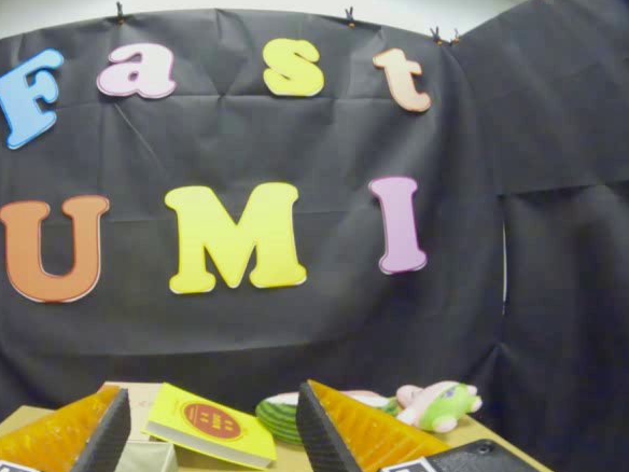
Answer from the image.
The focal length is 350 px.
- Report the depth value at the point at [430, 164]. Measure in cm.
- 101.3 centimeters.
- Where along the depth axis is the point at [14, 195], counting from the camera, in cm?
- 70.5 centimeters.
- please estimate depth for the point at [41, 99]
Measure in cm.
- 75.7 centimeters.
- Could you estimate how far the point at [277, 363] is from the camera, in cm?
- 84.9 centimeters.
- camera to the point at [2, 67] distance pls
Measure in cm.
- 69.8 centimeters.
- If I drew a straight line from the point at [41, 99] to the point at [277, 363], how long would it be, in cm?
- 116.5 centimeters.
